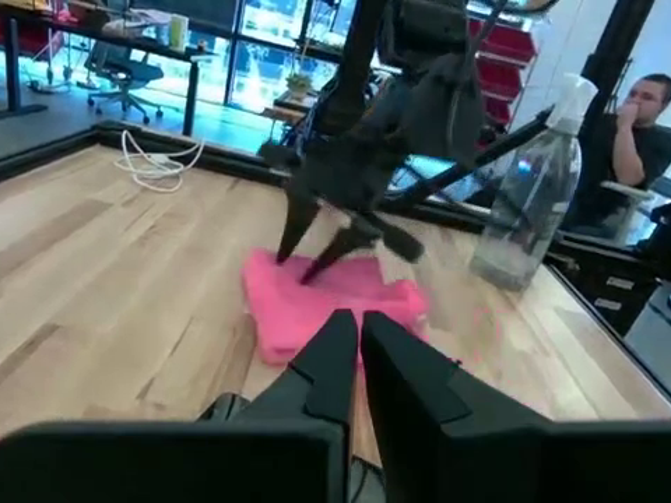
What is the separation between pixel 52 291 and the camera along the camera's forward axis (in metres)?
0.371

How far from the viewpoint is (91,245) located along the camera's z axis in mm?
454

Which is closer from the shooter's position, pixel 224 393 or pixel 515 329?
pixel 224 393

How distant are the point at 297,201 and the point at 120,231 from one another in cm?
21.2

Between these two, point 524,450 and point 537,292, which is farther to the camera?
point 537,292

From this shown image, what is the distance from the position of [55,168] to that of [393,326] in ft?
2.250

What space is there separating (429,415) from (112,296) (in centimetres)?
38.3

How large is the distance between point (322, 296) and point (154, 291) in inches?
6.13

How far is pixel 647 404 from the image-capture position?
0.425 metres

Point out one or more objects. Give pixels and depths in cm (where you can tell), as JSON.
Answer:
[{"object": "person", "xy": [639, 127]}, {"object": "cloth", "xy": [325, 299], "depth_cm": 43.6}]

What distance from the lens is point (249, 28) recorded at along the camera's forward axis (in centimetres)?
367.9

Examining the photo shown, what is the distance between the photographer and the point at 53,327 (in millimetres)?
333

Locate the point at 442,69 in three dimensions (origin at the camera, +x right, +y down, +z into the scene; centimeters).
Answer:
(7.9, -13.5, 33.8)

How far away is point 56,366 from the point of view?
0.299 meters

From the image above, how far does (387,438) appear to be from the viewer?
0.268 feet

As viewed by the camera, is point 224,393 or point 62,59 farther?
point 62,59

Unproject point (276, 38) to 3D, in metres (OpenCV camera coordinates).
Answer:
(-0.488, -1.740, 3.683)

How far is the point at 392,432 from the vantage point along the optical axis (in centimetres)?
7.9
